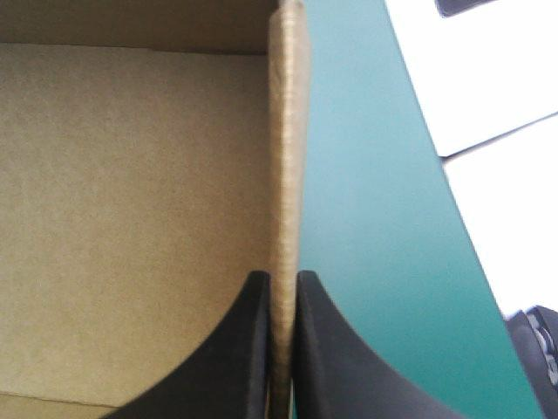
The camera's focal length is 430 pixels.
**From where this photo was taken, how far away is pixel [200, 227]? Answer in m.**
0.21 m

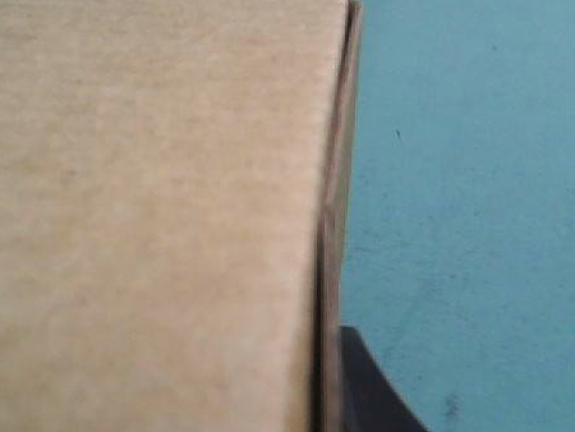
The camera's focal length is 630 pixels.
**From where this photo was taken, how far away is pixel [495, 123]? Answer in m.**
0.31 m

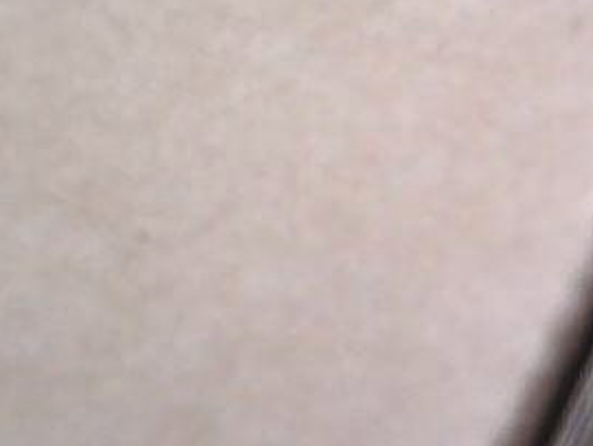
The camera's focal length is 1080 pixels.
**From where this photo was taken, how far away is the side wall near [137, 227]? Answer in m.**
0.08 m

